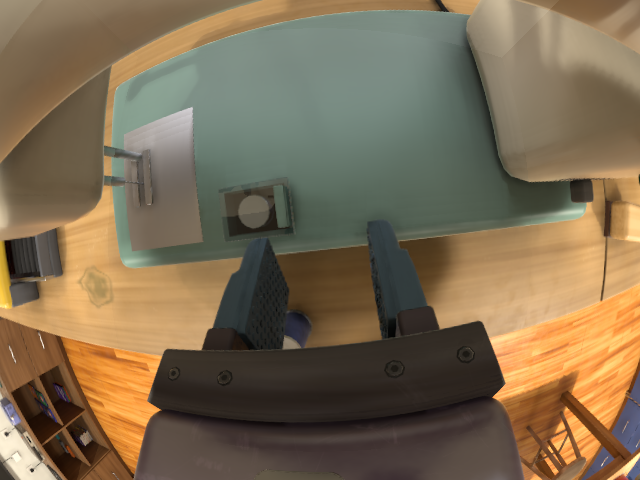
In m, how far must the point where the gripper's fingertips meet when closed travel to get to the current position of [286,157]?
0.068

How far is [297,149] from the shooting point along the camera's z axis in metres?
0.154

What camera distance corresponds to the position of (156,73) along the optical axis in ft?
0.517

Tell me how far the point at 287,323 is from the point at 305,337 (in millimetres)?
19

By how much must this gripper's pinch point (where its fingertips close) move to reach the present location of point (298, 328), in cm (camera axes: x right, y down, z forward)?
(-1.9, 6.2, 7.8)

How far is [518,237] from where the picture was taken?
21.0cm

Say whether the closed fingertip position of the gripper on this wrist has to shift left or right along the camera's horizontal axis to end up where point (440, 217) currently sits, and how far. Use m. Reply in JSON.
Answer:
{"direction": "right", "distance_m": 0.070}

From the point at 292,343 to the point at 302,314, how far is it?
53 mm

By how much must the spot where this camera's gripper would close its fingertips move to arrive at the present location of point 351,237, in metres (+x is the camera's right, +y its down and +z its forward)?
(0.017, -0.011, 0.027)

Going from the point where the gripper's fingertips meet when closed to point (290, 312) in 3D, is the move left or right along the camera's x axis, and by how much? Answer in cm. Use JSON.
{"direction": "left", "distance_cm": 2.9}

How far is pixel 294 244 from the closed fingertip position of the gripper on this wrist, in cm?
3.6

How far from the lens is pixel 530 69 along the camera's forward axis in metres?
0.079

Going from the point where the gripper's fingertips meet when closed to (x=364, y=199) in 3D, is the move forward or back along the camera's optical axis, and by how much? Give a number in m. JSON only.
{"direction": "forward", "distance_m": 0.023}

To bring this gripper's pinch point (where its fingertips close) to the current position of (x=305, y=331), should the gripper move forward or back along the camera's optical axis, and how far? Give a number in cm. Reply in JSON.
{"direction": "forward", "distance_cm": 8.5}

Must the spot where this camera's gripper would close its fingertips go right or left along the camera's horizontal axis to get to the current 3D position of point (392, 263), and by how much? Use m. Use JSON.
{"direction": "right", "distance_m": 0.023}

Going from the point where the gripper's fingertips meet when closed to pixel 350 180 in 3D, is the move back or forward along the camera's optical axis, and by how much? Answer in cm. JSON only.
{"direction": "forward", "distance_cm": 2.2}

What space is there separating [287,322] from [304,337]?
0.061 ft

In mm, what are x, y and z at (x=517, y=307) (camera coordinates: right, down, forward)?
(200, 69, 217)

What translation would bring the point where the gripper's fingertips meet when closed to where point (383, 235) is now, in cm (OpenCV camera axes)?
(2.3, -1.1, -2.6)

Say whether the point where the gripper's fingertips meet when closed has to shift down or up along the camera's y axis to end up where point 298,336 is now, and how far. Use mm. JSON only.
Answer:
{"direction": "down", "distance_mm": 65}
